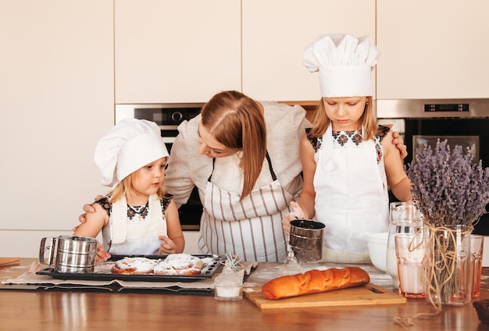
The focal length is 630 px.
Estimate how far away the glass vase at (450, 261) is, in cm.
110.0
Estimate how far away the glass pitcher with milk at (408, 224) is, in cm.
125.1
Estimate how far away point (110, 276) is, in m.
1.314
